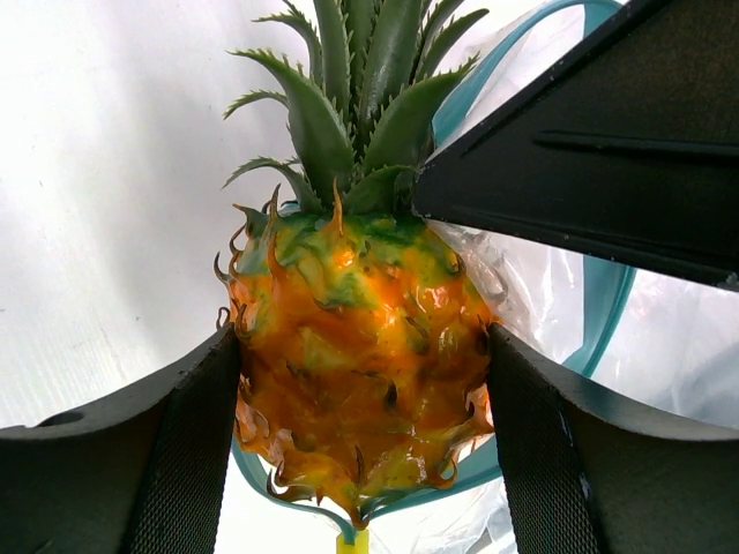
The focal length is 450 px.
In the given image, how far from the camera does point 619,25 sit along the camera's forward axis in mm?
87

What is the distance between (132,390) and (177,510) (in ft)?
0.084

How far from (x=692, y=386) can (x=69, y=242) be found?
54.3cm

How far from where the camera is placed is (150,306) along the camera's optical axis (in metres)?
0.281

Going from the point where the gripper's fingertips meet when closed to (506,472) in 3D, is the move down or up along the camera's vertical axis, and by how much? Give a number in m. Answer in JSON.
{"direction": "down", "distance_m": 0.037}

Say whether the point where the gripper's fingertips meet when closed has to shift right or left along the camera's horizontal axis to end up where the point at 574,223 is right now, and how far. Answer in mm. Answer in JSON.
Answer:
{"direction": "right", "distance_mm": 45}

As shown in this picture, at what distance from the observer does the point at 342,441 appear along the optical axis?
116 mm

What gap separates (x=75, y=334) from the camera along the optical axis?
0.266 m

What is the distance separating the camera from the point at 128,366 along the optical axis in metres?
0.276

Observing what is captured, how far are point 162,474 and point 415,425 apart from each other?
61 millimetres

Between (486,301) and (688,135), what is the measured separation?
6.4 cm

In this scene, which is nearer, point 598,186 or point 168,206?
point 598,186

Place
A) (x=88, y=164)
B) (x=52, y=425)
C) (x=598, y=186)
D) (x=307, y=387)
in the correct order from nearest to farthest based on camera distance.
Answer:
(x=52, y=425), (x=598, y=186), (x=307, y=387), (x=88, y=164)

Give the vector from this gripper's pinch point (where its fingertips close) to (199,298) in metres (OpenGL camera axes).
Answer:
(-0.109, 0.002, -0.141)

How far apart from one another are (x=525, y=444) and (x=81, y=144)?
11.48 inches

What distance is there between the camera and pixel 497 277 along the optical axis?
0.133 m

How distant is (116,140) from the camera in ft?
0.907

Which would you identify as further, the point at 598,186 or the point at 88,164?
the point at 88,164

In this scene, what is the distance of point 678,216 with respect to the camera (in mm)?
84

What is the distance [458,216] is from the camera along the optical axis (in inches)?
4.40

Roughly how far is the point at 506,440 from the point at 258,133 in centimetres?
25.7

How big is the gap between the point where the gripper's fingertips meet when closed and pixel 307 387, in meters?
0.038

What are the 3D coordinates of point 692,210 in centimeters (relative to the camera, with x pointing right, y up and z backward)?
(5.9, 1.1, -8.3)

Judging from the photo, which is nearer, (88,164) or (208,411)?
(208,411)

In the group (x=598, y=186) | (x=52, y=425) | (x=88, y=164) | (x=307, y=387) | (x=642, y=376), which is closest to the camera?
(x=52, y=425)

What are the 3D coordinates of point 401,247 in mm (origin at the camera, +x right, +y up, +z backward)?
(8, 7, -120)

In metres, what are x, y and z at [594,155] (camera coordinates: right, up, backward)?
(0.046, 0.024, -0.093)
